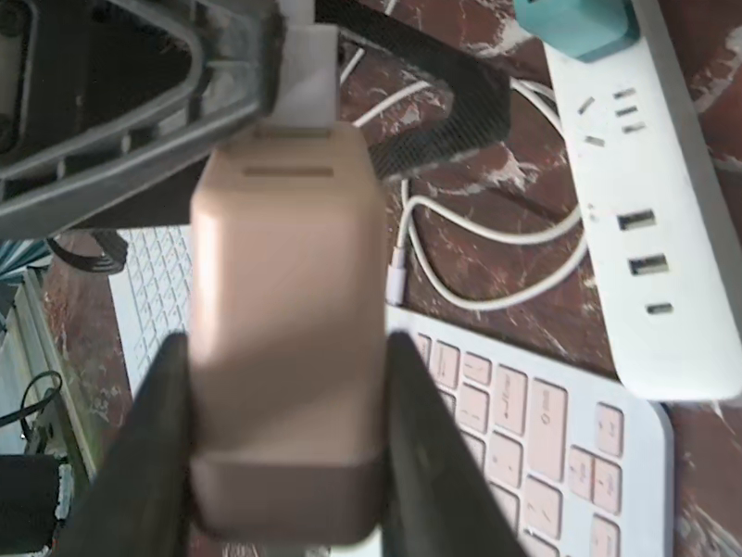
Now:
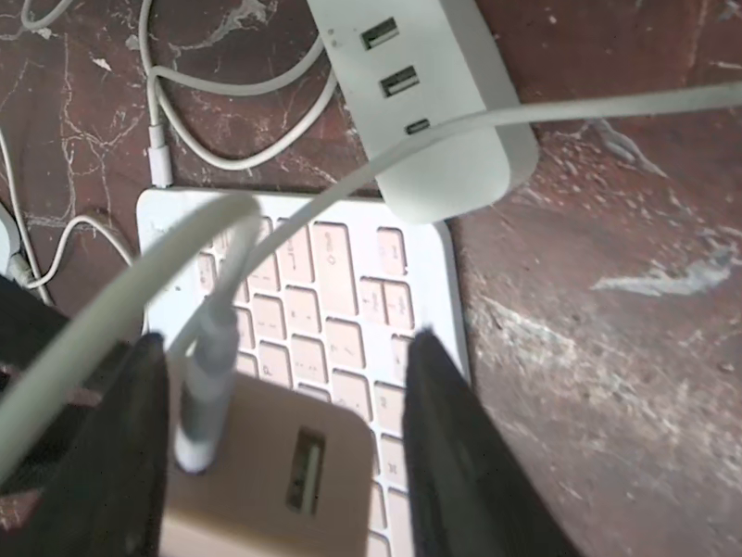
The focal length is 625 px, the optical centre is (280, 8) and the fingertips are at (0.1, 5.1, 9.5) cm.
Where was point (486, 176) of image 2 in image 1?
[723, 369]
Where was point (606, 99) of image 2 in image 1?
out of view
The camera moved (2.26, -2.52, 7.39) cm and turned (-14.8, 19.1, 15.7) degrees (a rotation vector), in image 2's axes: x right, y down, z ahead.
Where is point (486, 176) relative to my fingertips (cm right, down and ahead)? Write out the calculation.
Match in image 1: (723, 369)
Lens distortion: small, but non-square pixels can throw off triangulation
Depth by eye ≈ 16.7 cm
Right of the camera ≈ 5.5 cm
Down from the camera ≈ 4.2 cm
From the fingertips = (right, down, depth) - fingertips = (5.5, 4.2, 16.7) - (0.1, 5.1, 9.5) = (5.4, -0.9, 7.2) cm
Between the fingers? no
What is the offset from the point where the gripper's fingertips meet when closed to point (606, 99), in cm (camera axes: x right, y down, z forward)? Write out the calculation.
Match in image 1: out of view, so can't triangulate
Depth by eye ≈ 15.6 cm
Right of the camera ≈ 8.1 cm
Down from the camera ≈ 2.1 cm
From the fingertips = (right, down, depth) - fingertips = (8.1, 2.1, 15.6) - (0.1, 5.1, 9.5) = (8.0, -3.0, 6.1) cm
Between the fingers? no
